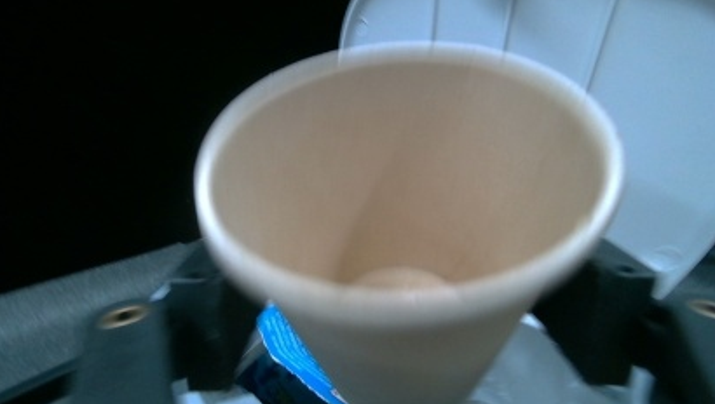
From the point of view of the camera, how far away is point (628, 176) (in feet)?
0.427

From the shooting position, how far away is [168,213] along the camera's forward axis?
139.5cm

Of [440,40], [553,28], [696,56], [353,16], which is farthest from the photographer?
[353,16]

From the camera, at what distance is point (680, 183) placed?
0.393 ft

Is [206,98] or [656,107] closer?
[656,107]

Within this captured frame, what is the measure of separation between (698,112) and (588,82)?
32 millimetres

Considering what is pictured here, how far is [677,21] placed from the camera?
108 millimetres

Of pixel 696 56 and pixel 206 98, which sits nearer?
pixel 696 56

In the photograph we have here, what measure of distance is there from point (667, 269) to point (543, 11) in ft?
0.328

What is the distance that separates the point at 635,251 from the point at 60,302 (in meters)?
1.638

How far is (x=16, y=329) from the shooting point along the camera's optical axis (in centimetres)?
120.6

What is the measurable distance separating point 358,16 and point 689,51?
0.417 feet

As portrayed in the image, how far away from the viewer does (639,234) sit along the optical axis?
0.134 m

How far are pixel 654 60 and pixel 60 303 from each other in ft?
5.434

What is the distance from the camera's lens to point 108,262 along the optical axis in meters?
1.395

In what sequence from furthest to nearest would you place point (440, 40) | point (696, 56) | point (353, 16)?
point (353, 16)
point (440, 40)
point (696, 56)

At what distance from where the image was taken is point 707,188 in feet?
0.378

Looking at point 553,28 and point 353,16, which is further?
point 353,16

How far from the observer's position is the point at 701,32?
0.346 ft

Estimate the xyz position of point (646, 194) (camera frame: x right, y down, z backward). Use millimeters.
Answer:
(99, -3, -128)

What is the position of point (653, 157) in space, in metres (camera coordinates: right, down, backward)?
(0.097, -0.015, -0.123)

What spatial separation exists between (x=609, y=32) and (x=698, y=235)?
0.072 m

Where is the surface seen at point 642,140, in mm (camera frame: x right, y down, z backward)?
(94, -20, -123)
